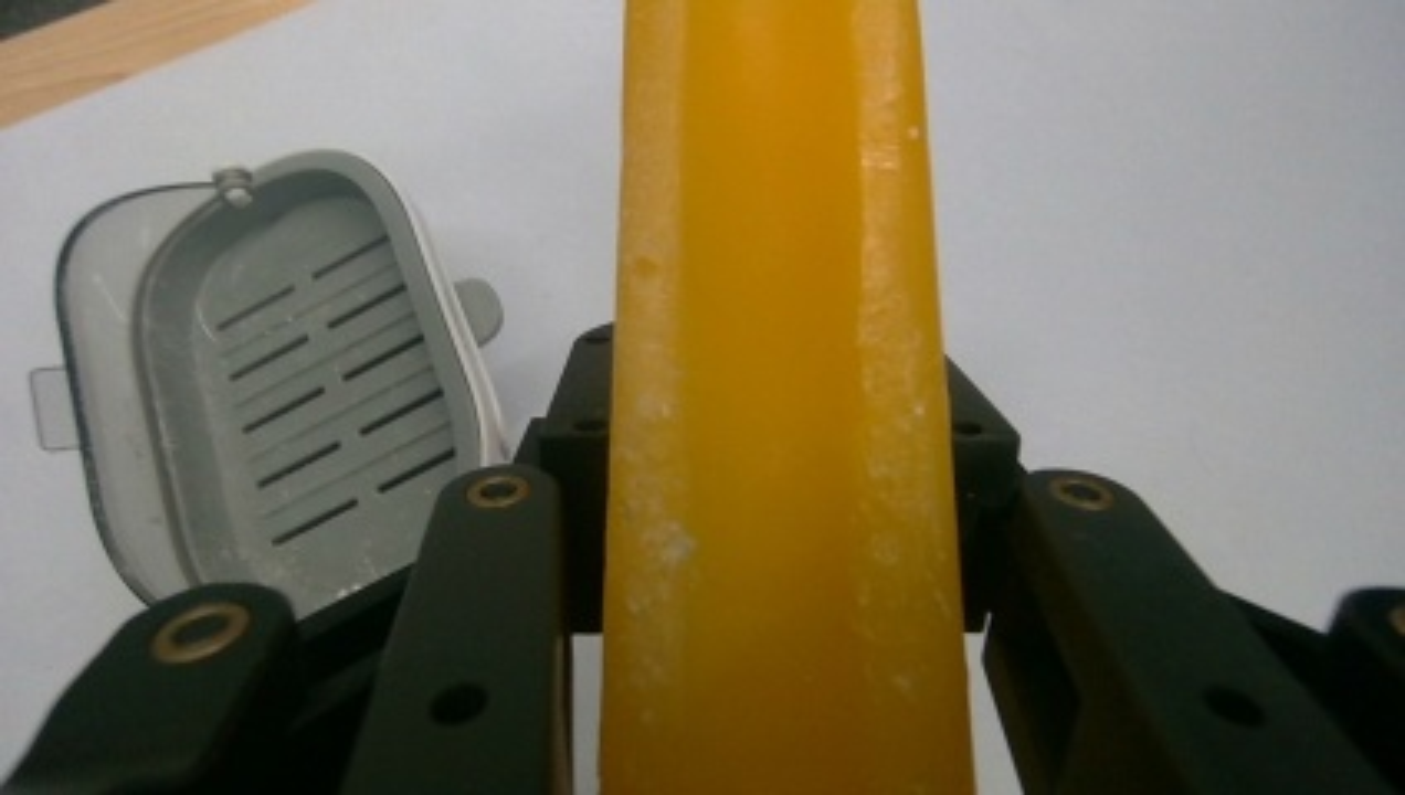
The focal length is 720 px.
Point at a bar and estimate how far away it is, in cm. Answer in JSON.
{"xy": [780, 183], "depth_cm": 7.7}
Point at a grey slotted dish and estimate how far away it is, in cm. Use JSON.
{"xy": [273, 375], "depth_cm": 19.5}
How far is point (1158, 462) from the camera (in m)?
0.233
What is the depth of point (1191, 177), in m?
0.268
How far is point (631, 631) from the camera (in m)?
0.069
